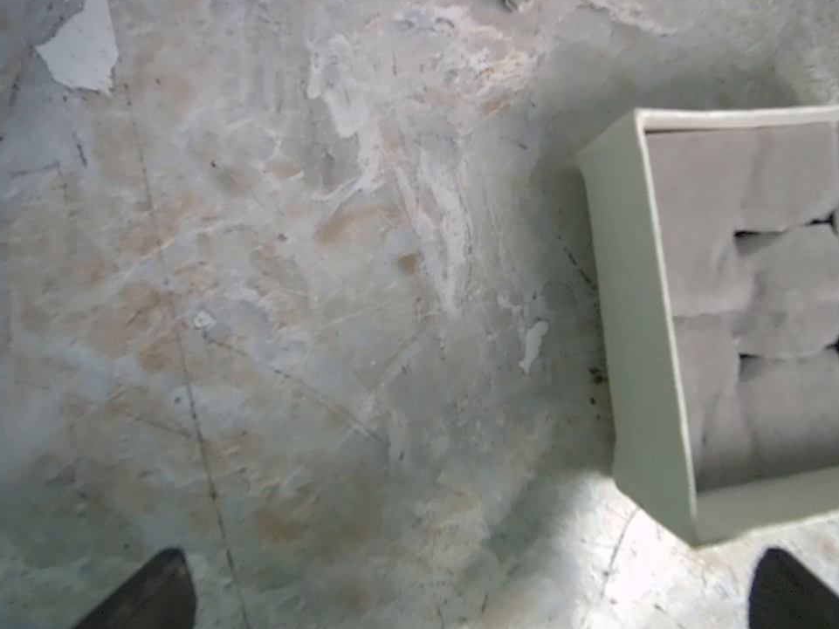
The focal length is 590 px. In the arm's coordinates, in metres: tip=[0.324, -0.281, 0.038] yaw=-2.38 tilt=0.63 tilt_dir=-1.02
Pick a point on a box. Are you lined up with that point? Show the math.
Box: at (670, 481)
Going straight down, the gripper lands at: (451, 511)
Gap right in the image ~ 0.036 m
Gap up in the image ~ 0.010 m
Image right, in the arm's axes = (cos(yaw), sin(yaw)) = (cos(-2.38), sin(-2.38)) = (-0.724, -0.690)
Image up, in the arm's axes = (-sin(yaw), cos(yaw)) = (0.690, -0.724)
Move = gap right * image right + gap up * image up = 0.036 * (-0.724, -0.690) + 0.010 * (0.690, -0.724) = (-0.019, -0.032) m
Target = tip + move = (0.324, -0.281) + (-0.019, -0.032) = (0.305, -0.313) m
Length of the move = sqrt((-0.019)**2 + (-0.032)**2) = 0.037 m
Lined up (within 0.02 m)? 0.037 >= 0.02, so no
